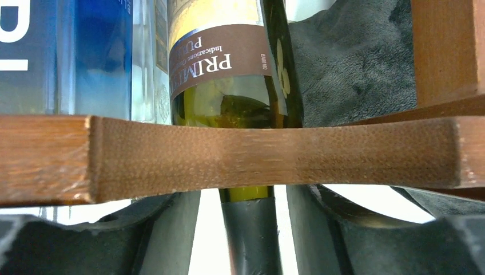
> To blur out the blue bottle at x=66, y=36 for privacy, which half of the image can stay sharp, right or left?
right
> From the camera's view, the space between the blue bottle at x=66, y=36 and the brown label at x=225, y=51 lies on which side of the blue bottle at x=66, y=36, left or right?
right
